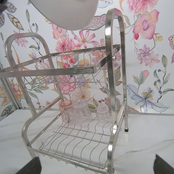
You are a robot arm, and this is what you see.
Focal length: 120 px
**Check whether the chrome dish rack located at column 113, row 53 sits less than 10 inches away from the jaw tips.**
yes

